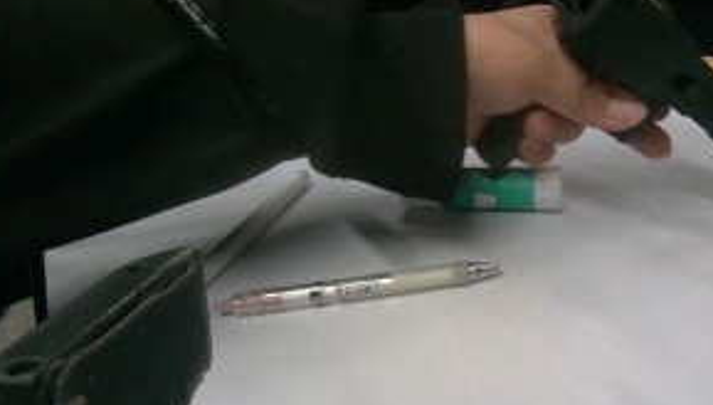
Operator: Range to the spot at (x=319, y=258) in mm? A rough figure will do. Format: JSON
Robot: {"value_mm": 317}
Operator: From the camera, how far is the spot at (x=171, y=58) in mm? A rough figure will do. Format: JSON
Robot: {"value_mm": 245}
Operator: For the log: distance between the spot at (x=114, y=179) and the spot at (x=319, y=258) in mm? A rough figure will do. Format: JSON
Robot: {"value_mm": 115}
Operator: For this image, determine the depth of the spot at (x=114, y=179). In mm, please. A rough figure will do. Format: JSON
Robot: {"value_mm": 255}
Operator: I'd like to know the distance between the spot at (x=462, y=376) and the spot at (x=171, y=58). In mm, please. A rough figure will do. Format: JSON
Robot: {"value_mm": 184}
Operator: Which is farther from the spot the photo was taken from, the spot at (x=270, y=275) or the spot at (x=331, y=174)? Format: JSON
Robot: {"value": "spot at (x=270, y=275)"}
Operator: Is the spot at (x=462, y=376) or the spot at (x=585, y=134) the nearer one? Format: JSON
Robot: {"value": "spot at (x=462, y=376)"}
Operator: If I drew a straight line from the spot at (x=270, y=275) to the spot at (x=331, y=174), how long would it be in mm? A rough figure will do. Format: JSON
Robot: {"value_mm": 87}
